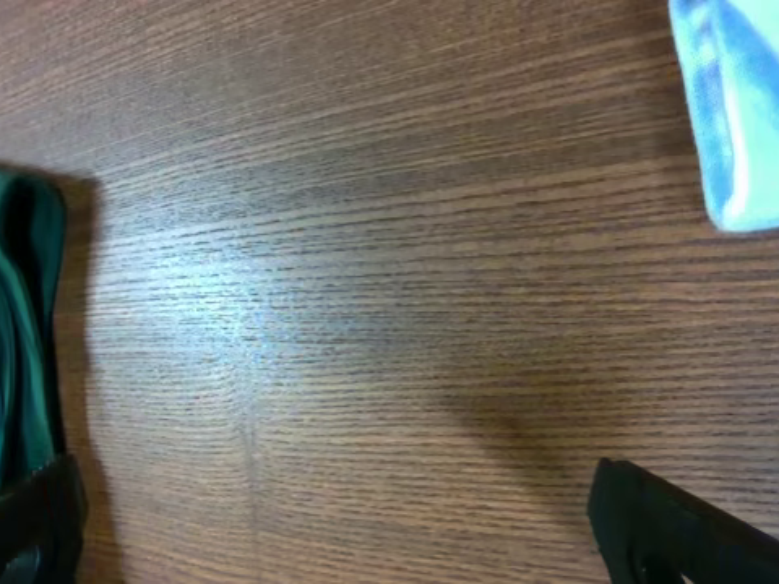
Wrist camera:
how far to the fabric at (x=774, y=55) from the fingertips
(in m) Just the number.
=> 0.104
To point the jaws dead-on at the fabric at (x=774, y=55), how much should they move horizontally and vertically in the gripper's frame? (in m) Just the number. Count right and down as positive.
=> 0.072, -0.071
